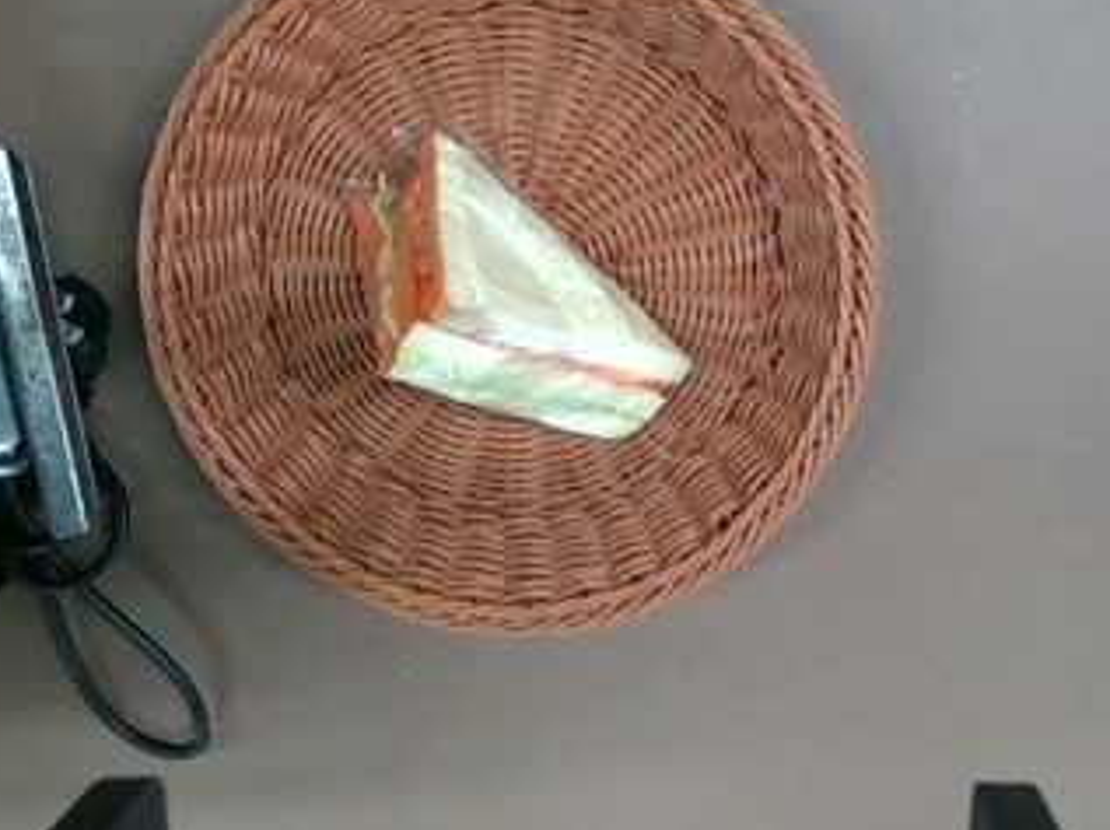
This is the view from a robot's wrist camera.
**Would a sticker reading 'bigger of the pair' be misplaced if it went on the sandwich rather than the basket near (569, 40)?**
Yes.

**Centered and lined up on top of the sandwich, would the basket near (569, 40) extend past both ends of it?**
Yes.

